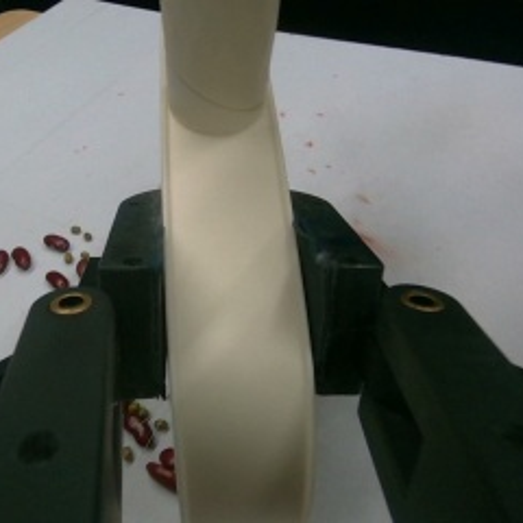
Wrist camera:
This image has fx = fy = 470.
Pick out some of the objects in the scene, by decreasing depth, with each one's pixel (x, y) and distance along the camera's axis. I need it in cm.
- red kidney bean: [20, 256]; 25.4 cm
- red kidney bean: [140, 430]; 18.6 cm
- red kidney bean: [157, 471]; 17.5 cm

